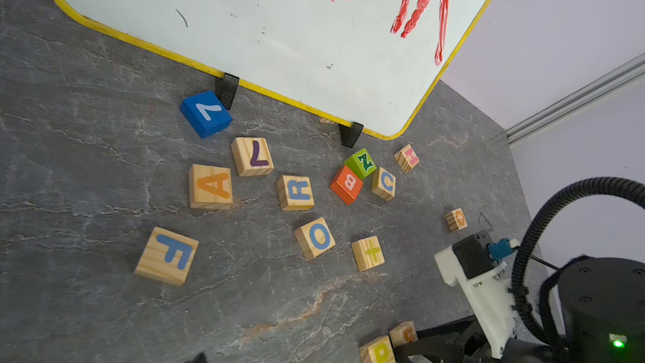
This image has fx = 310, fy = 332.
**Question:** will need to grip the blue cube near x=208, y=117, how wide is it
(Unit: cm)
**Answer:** 3.1 centimeters

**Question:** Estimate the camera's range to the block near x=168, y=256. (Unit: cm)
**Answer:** 21.7 centimeters

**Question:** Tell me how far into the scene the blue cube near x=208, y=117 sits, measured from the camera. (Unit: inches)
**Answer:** 10.7 inches

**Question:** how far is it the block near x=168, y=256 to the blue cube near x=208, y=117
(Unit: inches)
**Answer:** 4.6 inches

